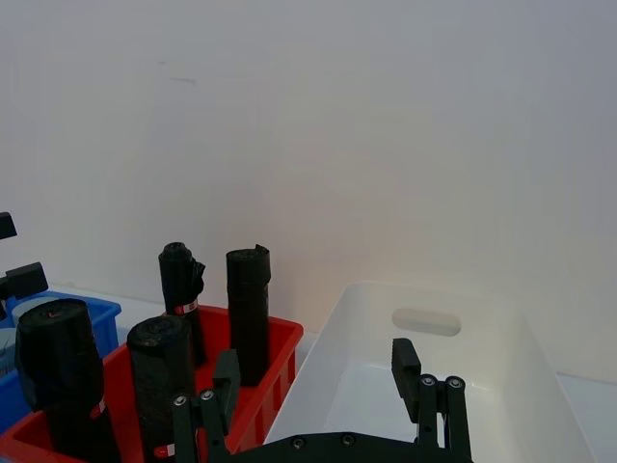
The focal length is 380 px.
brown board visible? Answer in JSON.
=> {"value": false}
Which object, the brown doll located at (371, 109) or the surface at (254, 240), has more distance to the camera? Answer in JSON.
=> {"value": null}
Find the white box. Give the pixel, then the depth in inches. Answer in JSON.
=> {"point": [492, 352], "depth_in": 17.1}
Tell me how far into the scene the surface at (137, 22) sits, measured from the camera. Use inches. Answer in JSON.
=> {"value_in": 20.1}
